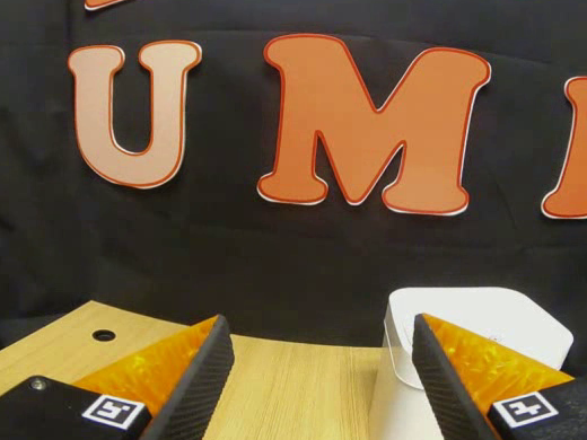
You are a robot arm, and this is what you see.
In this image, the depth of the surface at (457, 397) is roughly 91 mm.
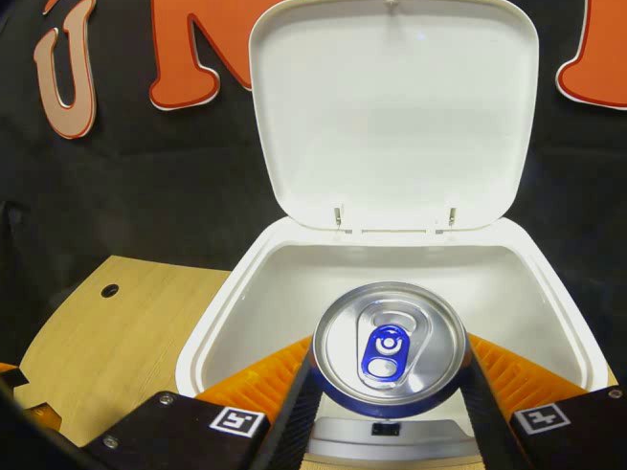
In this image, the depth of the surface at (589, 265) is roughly 424 mm.
